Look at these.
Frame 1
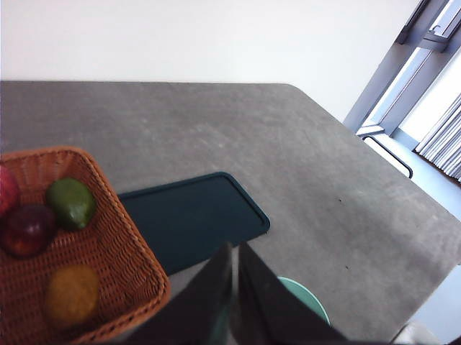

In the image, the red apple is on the left.
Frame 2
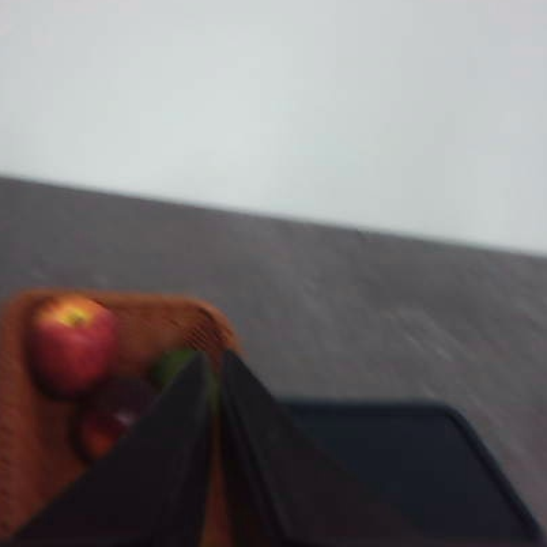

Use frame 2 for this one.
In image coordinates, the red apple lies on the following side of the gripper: left.
